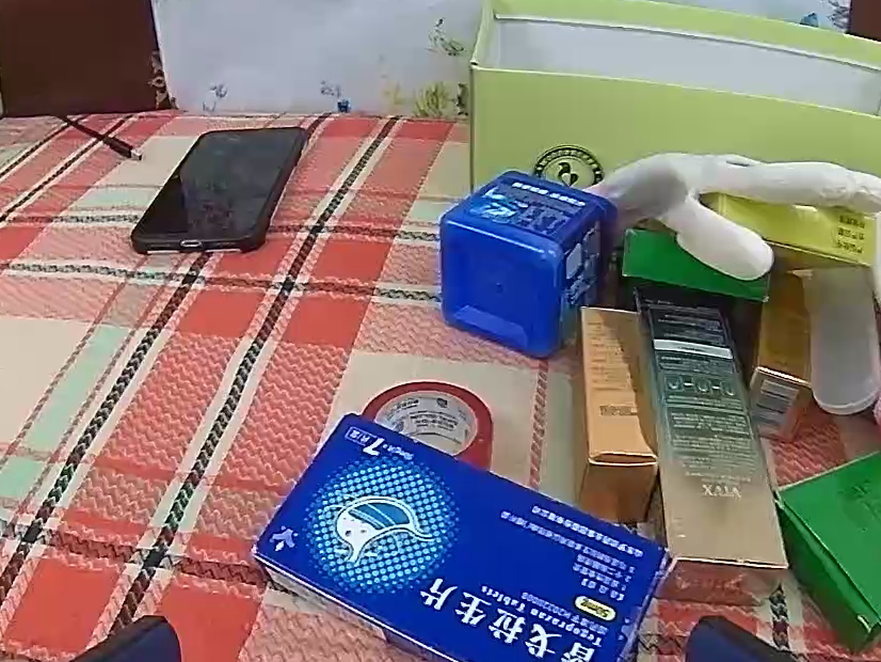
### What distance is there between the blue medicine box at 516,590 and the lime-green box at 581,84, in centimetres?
About 23.6 cm, straight-line.

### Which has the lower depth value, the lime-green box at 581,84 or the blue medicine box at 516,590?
The closer one is the blue medicine box.

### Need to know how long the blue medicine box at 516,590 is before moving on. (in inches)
4.3 in, roughly.

